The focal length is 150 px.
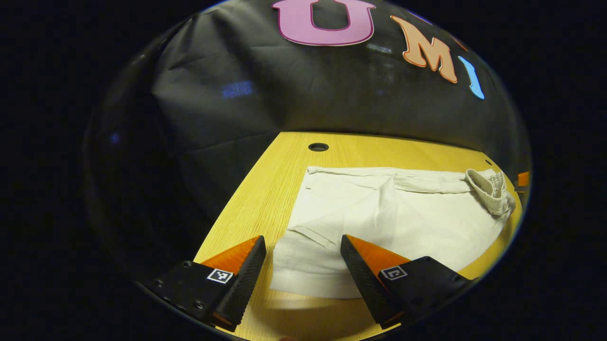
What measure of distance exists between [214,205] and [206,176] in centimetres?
15.0

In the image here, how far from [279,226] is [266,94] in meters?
0.38

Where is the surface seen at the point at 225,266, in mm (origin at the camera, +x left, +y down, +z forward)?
(54, 74, 76)

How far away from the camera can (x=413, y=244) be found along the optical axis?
127 mm

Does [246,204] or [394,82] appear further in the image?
[394,82]

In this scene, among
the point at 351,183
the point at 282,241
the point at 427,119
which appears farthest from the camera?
the point at 427,119

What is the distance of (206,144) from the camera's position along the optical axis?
16.56 inches

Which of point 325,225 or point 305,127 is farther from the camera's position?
point 305,127

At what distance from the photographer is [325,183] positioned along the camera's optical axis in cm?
24.9

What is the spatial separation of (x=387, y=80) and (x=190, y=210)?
2.745ft

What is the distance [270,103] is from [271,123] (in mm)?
71

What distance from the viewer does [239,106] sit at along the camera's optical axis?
1.216 feet

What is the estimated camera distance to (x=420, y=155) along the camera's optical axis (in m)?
0.35

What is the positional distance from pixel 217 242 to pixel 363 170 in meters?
0.27

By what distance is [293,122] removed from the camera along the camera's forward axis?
435mm

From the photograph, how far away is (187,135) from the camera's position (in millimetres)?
381

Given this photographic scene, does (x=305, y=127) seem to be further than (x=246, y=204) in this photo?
Yes

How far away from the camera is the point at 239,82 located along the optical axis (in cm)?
32.0

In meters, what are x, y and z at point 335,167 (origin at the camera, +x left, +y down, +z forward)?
(-0.063, -0.014, 0.300)

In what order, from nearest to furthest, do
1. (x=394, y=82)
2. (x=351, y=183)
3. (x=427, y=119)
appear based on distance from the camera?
(x=351, y=183)
(x=394, y=82)
(x=427, y=119)

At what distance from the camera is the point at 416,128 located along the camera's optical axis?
41.3 centimetres

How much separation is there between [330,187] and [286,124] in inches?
11.54

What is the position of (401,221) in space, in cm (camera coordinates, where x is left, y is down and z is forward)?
(-13.0, 7.2, 16.2)
